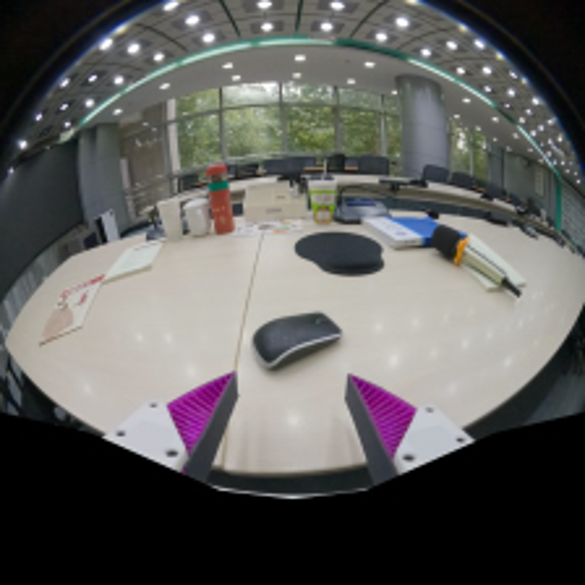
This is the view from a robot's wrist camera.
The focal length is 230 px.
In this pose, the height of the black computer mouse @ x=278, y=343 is 26 millimeters.
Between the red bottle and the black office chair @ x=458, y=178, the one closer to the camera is the red bottle.
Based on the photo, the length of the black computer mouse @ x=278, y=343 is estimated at 97 millimeters.
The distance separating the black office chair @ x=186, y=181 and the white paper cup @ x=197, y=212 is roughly 4667 millimeters.
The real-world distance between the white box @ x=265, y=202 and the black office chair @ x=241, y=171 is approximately 2408 millimeters.
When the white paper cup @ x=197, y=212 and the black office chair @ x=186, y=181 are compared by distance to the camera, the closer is the white paper cup.
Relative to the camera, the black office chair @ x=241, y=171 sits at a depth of 2712 millimeters.
